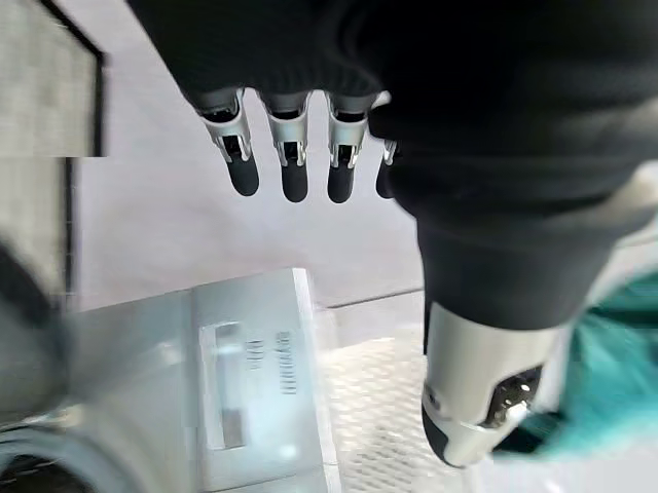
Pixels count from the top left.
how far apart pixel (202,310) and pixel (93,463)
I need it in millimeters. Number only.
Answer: 217
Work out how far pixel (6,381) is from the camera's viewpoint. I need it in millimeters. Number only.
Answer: 283
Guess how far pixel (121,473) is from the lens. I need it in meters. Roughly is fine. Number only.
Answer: 0.36
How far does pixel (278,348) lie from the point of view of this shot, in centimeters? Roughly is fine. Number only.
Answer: 37
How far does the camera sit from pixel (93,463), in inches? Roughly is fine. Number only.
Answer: 15
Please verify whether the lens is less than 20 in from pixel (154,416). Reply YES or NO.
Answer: YES
